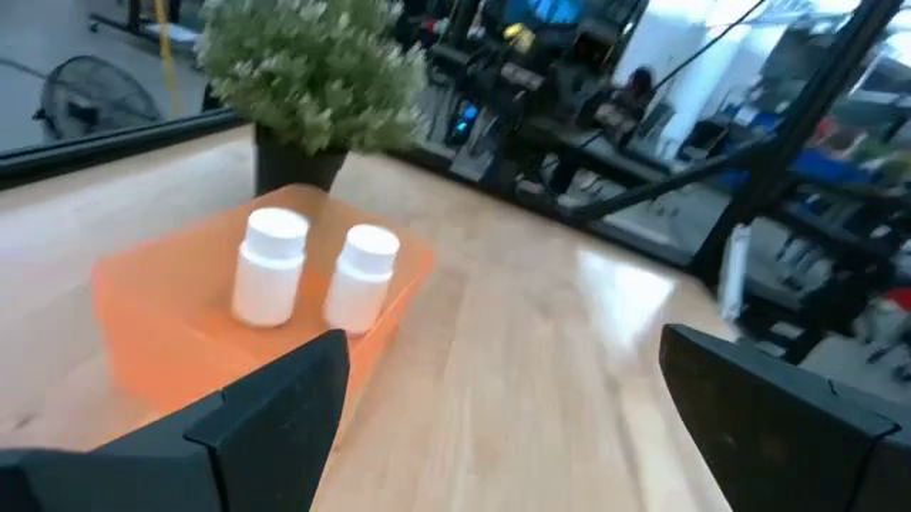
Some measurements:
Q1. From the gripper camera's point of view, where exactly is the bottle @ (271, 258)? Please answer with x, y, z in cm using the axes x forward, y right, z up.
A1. (28.9, -11.8, 0.2)

